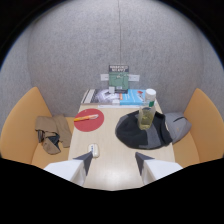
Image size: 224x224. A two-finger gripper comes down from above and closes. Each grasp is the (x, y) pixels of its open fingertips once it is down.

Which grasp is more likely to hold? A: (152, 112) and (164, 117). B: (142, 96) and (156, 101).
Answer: B

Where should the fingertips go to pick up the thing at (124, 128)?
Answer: [[143, 93], [158, 104]]

